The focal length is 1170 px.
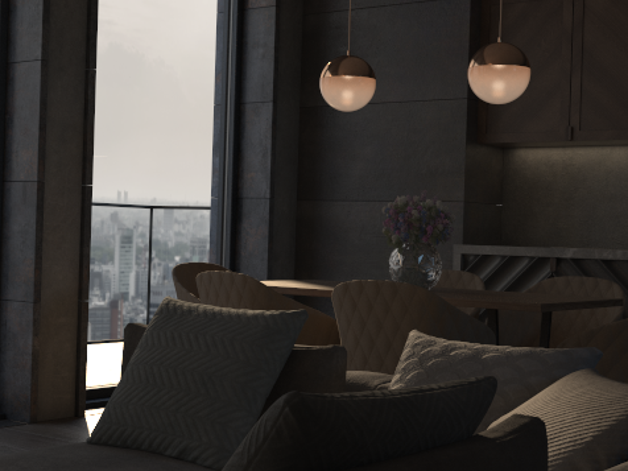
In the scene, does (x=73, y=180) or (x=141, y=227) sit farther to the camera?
(x=141, y=227)

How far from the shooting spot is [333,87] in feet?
16.1

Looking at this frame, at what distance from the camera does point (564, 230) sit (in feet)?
23.1

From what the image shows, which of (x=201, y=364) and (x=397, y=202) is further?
(x=397, y=202)

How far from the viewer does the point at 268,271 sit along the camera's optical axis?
7.26 m

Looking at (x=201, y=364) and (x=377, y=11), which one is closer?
(x=201, y=364)

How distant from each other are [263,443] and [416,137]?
5.70 m

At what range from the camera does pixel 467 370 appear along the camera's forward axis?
283cm

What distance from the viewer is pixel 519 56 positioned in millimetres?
4520

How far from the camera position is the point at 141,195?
22.1 ft

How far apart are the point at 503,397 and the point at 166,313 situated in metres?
1.05

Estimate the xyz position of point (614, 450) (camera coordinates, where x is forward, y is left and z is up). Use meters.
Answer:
(2.24, -0.56, -0.40)

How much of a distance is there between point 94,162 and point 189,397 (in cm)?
359

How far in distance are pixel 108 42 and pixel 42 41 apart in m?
0.82

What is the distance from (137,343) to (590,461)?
1.60 meters

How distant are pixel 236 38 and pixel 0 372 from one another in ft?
8.90

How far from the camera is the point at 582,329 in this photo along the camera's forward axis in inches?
203

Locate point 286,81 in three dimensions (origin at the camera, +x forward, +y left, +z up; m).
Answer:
(7.42, 0.18, 0.98)

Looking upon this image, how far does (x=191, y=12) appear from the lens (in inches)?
278

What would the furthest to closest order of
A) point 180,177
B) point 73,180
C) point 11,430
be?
1. point 180,177
2. point 73,180
3. point 11,430

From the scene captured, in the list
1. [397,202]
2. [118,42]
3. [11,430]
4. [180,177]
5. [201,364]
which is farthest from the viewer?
[180,177]

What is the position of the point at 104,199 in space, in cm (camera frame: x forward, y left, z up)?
(648, 118, 20)

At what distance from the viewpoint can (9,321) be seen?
578 centimetres
